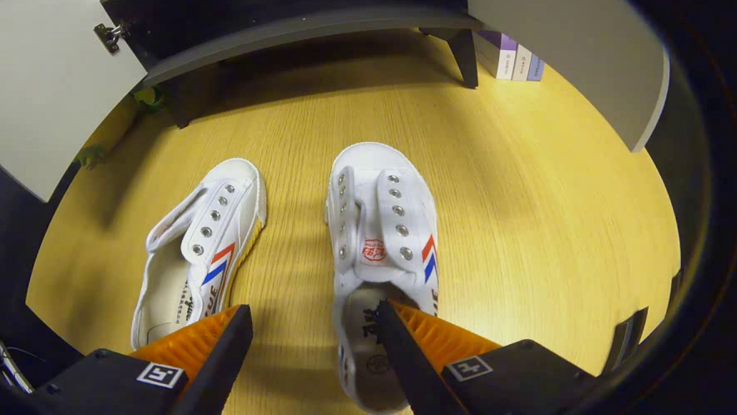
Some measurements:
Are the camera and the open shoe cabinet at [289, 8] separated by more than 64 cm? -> No
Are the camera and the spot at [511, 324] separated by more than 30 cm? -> No
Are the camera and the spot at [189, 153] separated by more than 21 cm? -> Yes
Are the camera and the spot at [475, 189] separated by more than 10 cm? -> Yes
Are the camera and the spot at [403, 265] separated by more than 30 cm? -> No
